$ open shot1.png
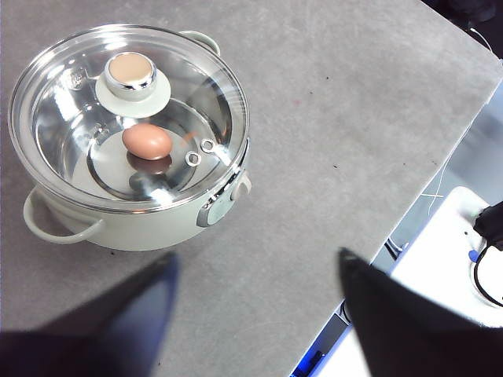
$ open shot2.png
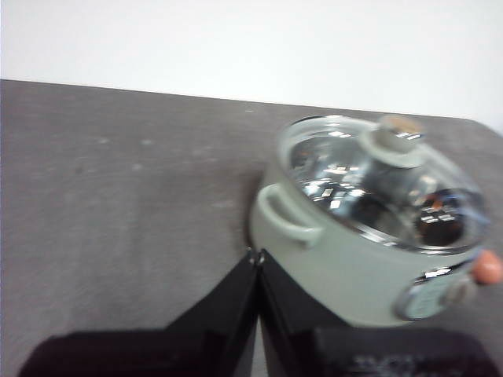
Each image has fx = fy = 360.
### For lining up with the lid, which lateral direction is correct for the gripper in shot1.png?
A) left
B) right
A

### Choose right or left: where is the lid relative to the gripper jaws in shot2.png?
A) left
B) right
B

